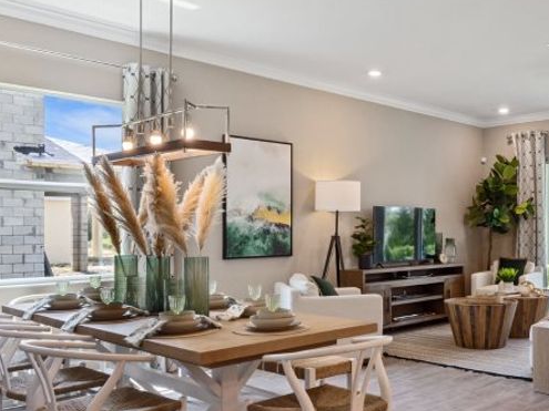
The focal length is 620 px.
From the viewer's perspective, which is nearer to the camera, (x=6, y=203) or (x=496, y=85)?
(x=6, y=203)

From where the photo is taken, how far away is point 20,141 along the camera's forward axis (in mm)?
5070

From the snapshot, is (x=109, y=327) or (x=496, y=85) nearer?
(x=109, y=327)

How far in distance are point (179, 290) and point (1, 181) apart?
2.26 metres

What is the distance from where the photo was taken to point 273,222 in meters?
6.24

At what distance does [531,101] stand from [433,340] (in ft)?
10.9

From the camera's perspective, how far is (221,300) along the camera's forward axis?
3.76 meters

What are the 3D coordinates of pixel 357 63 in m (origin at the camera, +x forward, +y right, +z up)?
(5.95, 0.81, 1.36)

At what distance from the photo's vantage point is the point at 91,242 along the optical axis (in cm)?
536

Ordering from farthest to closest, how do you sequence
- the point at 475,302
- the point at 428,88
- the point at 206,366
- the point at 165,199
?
the point at 428,88 > the point at 475,302 > the point at 165,199 > the point at 206,366

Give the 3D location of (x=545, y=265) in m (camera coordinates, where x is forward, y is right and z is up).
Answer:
(7.99, 3.67, -0.82)

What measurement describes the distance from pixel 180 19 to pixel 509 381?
374 cm

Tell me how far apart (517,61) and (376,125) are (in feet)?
6.79

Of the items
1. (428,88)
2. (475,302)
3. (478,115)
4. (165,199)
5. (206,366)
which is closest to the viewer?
(206,366)

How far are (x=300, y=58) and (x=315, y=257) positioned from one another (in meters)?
2.09

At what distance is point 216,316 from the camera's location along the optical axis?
3383 mm

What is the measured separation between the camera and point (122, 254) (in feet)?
12.0

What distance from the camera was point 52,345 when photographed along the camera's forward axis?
2856mm

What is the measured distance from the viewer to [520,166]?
8.11m

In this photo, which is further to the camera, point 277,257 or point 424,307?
point 424,307

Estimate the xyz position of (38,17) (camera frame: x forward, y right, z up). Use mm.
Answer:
(4958, -1659, 1363)

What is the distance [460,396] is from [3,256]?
3.45m

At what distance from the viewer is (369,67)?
6049mm
